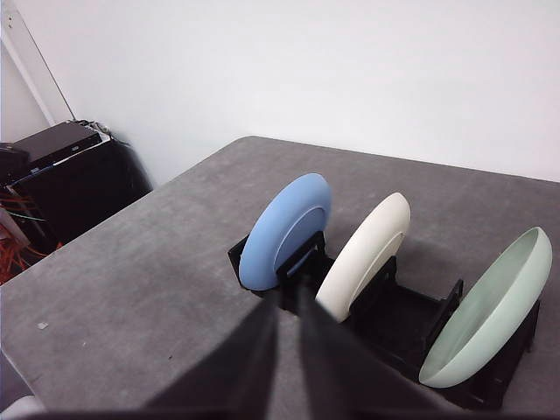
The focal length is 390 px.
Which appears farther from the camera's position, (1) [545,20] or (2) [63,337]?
(2) [63,337]

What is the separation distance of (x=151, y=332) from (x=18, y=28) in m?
1.989

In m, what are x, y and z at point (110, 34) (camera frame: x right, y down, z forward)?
(-0.625, -0.616, 1.405)

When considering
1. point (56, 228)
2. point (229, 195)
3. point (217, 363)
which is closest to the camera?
point (217, 363)

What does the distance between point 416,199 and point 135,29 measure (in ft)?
3.510

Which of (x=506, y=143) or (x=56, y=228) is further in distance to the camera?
(x=56, y=228)

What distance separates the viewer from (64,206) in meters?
1.726

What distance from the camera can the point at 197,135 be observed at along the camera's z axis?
1404 millimetres

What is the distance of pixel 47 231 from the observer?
190.2cm

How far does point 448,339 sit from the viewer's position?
0.477 m

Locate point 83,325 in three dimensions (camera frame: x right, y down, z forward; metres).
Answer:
(-0.343, 0.197, 0.669)

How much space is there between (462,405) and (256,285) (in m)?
0.289

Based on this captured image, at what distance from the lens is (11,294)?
78.5 cm

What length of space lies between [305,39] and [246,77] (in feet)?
0.803

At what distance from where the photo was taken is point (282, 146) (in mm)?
1092

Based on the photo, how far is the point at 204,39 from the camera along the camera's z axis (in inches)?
43.37

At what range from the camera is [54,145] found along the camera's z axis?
1.709 meters

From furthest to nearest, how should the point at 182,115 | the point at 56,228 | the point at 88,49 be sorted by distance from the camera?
the point at 56,228 > the point at 88,49 > the point at 182,115

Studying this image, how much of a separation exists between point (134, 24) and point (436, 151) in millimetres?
1030

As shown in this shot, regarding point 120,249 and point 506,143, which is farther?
point 120,249

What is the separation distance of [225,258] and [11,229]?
191.2 centimetres

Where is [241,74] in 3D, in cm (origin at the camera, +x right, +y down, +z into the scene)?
(-12.5, -36.6, 108.3)

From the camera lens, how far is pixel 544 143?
2.253 feet
